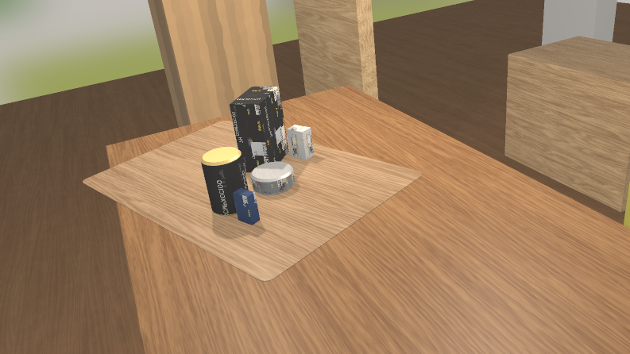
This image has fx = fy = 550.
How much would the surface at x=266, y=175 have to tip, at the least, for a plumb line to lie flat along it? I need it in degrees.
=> 89
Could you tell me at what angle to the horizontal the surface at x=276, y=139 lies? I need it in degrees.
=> 90
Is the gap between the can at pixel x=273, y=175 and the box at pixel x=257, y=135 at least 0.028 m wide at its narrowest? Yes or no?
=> No
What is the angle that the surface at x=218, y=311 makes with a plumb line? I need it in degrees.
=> 90
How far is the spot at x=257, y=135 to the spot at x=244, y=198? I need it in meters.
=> 0.206
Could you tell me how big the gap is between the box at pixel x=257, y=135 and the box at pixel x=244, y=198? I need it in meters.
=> 0.168
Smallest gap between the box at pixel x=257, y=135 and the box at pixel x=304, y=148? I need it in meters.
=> 0.014
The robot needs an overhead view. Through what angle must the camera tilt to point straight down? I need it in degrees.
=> 64
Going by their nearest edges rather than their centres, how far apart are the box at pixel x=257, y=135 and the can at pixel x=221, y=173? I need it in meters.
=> 0.104
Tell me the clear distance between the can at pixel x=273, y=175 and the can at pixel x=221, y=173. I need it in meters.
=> 0.024
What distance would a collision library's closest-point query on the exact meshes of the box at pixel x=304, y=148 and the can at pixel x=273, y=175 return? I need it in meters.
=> 0.080
